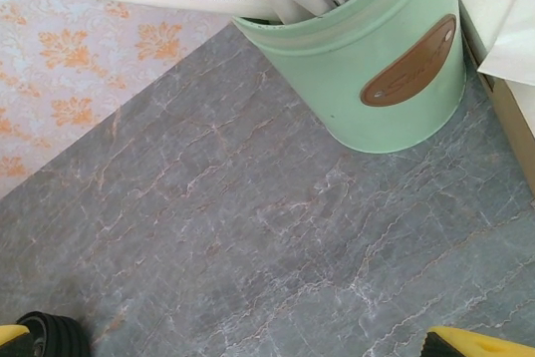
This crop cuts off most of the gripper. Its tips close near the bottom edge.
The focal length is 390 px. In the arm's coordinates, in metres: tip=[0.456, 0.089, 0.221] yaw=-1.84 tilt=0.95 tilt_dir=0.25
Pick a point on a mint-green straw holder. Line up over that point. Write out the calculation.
Mint-green straw holder: pixel (377, 66)
Spot straight below the gripper: (404, 334)
Offset right in the picture ≈ 0.026 m (measured in the arm's xy plane; from this camera angle, the point appears left of the landing spot)
Offset up in the picture ≈ 0.127 m
Picture right, in the arm's axes = (cos(yaw), sin(yaw)) = (cos(-1.84), sin(-1.84)) = (-0.266, -0.964)
Picture up, in the arm's axes = (-sin(yaw), cos(yaw)) = (0.964, -0.266)
Move = offset right * picture right + offset up * picture up = 0.026 * (-0.266, -0.964) + 0.127 * (0.964, -0.266) = (0.116, -0.059) m
Target = tip + move = (0.456, 0.089) + (0.116, -0.059) = (0.572, 0.030) m
Distance to move = sqrt(0.116^2 + (-0.059)^2) = 0.130 m
Lined up to begin with (within 0.02 m)? 0.130 >= 0.02, so no
